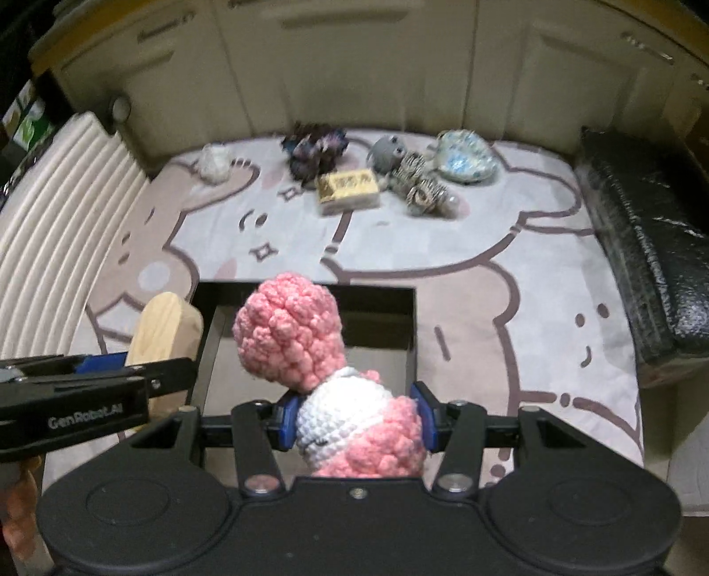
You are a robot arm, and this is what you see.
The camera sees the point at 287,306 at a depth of 4.4 inches.
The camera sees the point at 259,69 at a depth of 14.7 inches.
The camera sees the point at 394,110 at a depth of 17.0 inches.
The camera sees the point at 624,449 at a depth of 9.2 inches.
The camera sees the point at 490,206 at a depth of 15.1 inches.
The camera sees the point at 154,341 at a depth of 6.7 inches.
